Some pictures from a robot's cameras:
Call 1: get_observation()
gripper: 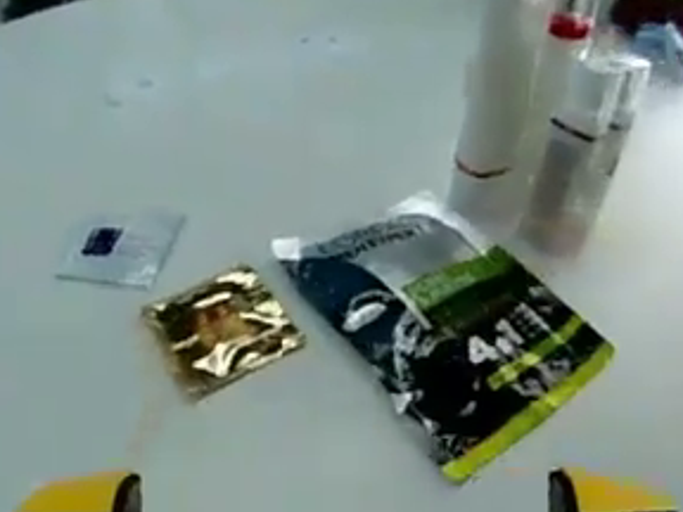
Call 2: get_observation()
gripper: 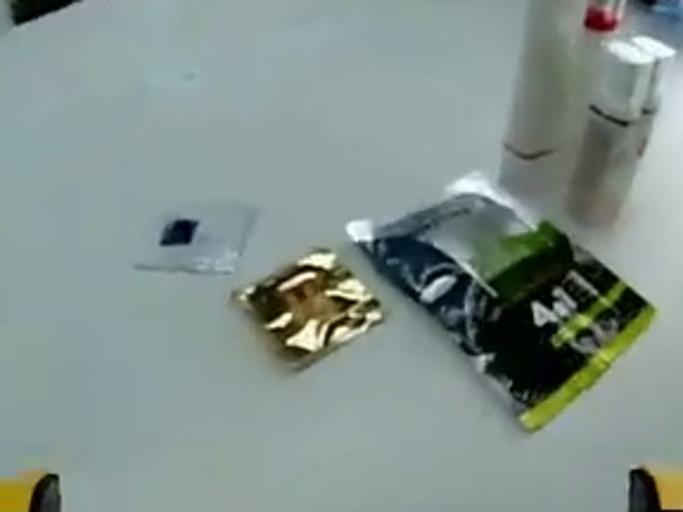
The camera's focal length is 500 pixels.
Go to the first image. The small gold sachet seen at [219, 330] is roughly 0.062 meters across.
